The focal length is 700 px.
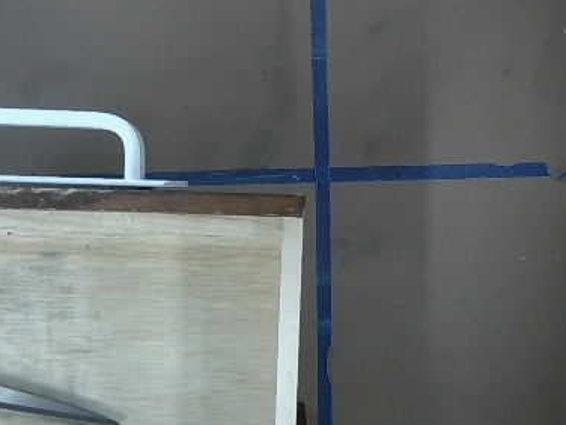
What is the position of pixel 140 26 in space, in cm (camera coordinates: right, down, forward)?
(-9.2, -12.0, 45.6)

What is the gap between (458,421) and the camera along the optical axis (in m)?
0.499

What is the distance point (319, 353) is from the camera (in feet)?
1.611

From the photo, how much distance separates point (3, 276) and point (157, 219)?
0.110 m

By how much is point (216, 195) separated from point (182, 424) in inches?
5.51

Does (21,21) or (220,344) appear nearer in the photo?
(220,344)

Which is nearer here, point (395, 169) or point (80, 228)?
point (80, 228)

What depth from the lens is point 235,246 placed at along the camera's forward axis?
1.195ft

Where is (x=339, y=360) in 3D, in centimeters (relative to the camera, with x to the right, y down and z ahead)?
(4.0, 10.5, 49.2)

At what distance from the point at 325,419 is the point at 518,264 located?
0.574 ft

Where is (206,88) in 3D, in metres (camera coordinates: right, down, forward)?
(-0.050, -0.082, 0.462)

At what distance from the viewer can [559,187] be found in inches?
18.55

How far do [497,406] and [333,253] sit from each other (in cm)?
16.4

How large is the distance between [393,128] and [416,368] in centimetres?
17.0

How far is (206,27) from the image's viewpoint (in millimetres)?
456

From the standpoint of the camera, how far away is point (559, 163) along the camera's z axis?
46.8 cm

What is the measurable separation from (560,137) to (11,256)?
35.0 cm

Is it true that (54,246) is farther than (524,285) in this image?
No

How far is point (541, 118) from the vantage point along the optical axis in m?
0.464

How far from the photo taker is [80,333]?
0.365 metres

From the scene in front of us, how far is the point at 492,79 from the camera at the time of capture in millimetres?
460
